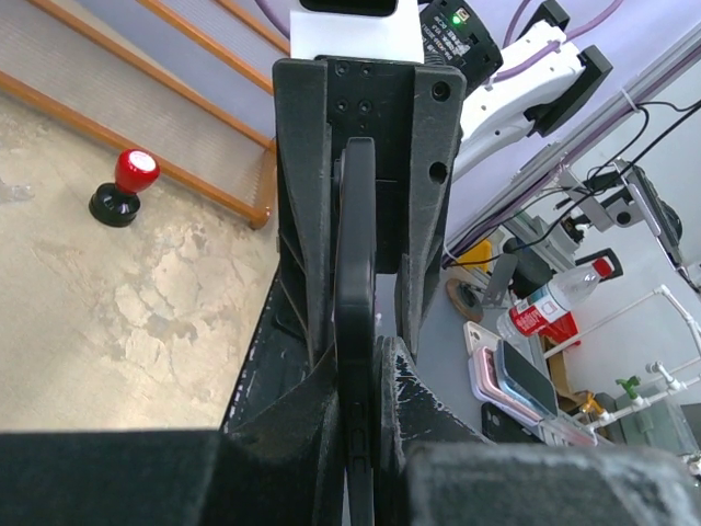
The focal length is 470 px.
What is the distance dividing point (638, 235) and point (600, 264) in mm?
2463

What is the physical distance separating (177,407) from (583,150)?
68.5 centimetres

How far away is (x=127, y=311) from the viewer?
435 mm

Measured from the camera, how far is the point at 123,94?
0.60 metres

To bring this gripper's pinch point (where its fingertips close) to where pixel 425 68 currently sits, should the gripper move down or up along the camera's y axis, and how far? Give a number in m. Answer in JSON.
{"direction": "up", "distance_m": 0.108}

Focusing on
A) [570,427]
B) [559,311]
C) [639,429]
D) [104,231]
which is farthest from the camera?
[639,429]

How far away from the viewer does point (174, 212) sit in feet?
1.79

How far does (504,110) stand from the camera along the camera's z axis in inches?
15.91

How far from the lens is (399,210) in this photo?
21.6cm

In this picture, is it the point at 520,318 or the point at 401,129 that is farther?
the point at 520,318

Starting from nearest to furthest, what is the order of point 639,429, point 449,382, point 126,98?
point 126,98 → point 449,382 → point 639,429

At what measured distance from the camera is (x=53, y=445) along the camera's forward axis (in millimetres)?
36

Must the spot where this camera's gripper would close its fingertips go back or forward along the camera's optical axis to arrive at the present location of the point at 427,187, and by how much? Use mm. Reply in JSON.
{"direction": "forward", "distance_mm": 41}

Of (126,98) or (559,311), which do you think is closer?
(126,98)

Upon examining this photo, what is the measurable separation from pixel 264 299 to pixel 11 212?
0.24 meters

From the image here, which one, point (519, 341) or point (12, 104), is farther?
point (519, 341)

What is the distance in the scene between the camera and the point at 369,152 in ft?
0.39

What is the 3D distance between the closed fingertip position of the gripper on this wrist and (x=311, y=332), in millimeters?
32

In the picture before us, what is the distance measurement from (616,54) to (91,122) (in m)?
0.70

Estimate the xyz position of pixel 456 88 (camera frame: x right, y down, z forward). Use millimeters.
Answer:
(44, -73, 192)

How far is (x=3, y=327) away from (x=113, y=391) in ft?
0.29

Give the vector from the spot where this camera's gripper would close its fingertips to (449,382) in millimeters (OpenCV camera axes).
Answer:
(137, 147, 522)

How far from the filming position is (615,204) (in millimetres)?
799

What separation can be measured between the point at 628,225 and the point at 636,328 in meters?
2.17

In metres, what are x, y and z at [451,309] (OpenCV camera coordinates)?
(0.178, 0.081, 0.807)

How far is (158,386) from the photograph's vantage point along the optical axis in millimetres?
410

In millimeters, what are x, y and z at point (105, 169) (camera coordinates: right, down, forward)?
(-256, -98, 521)
